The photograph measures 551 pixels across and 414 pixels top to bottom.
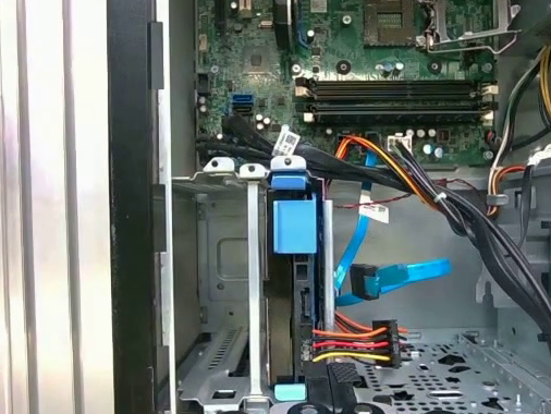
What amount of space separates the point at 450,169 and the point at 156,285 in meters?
0.261

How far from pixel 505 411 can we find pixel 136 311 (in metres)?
0.205

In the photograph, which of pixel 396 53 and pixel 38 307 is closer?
pixel 396 53

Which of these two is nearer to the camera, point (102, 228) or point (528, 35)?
point (528, 35)

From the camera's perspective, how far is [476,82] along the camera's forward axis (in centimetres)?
33.8

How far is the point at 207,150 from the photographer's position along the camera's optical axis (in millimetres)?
343

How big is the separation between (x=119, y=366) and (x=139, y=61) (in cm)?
14.0

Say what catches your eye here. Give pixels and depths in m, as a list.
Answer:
- disk (293,223): 0.213 m
- drive cage (217,278): 0.371 m

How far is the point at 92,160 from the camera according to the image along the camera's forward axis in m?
0.383

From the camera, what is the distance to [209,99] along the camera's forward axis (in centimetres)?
35.6

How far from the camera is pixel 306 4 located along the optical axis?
1.165 ft

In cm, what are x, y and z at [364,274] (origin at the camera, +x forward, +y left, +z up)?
(24.7, -5.1, -3.9)

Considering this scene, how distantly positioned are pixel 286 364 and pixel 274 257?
5.5cm

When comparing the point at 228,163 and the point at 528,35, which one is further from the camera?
the point at 528,35

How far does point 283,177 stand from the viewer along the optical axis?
0.209 m

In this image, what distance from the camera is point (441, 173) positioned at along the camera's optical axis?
0.355 metres

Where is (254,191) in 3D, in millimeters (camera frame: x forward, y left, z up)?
(217, 10, 8)

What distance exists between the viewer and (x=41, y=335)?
1.258 ft
